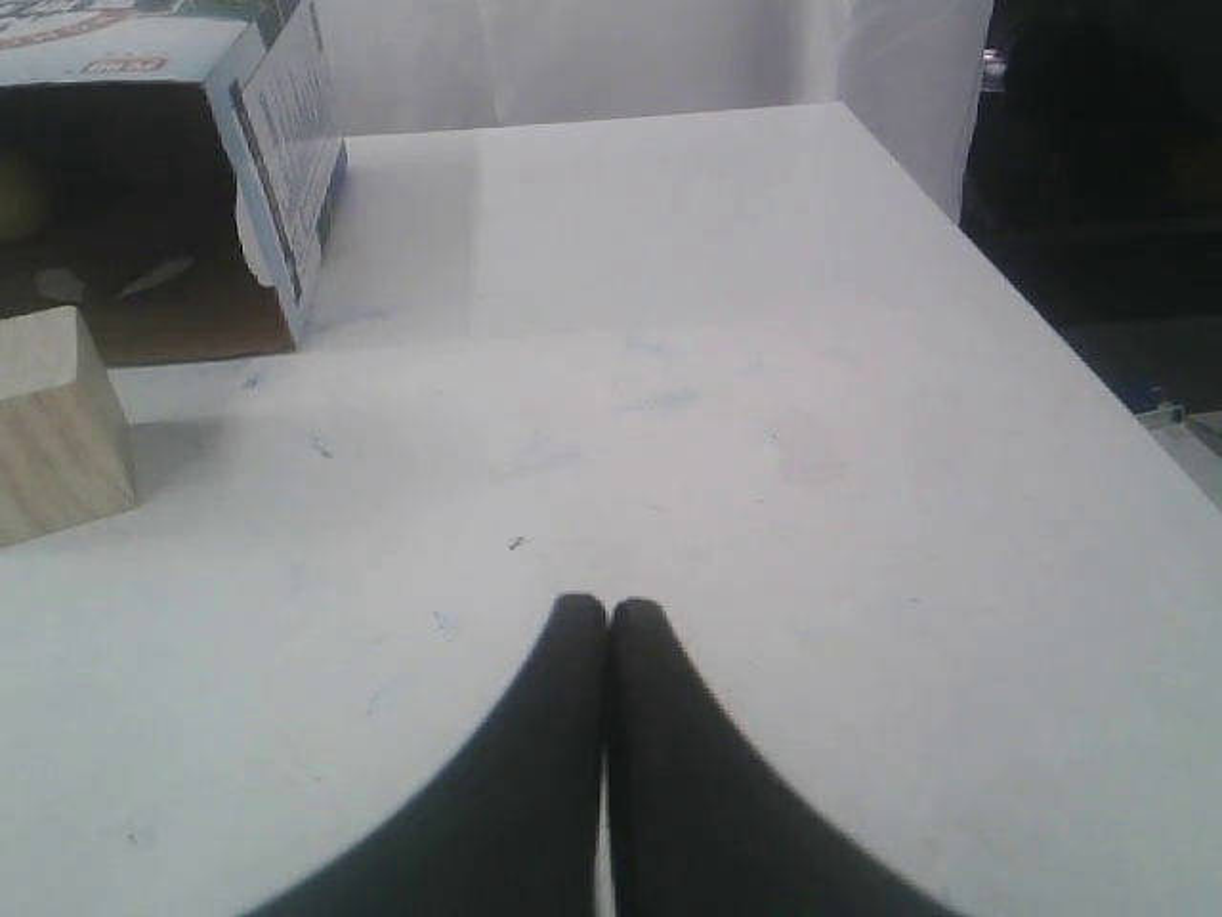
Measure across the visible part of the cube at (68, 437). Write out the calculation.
True size ≈ 8.8 cm
Edge pixels: (68, 306), (68, 526)
Apparent size = 526 − 306 = 220 px
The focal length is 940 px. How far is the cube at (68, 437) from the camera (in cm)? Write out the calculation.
Distance from the camera = focal length × true size ÷ apparent size = 940 × 8.8 ÷ 220 = 37.6 cm
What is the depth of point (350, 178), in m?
0.642
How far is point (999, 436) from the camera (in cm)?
38.7
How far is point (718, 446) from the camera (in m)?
0.393
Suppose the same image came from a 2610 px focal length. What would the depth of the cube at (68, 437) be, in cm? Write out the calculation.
Distance from the camera = focal length × true size ÷ apparent size = 2610 × 8.8 ÷ 220 = 104.4 cm
